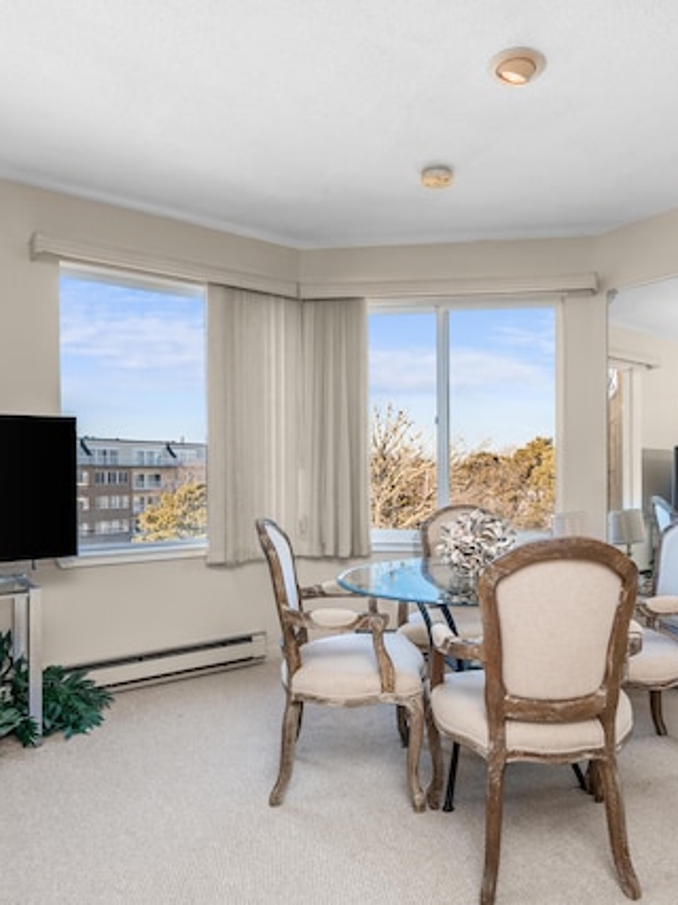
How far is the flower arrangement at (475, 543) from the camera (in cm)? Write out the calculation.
Opposite edges: (441, 562), (501, 518)
Real size ≈ 31.7 cm
Size in pixels = sqrt((501 - 441)^2 + (562 - 518)^2) = 74 px
Focal length ≈ 690 px
Depth = focal length * real size / size in pixels = 690 * 31.7 / 74 = 295.6 cm
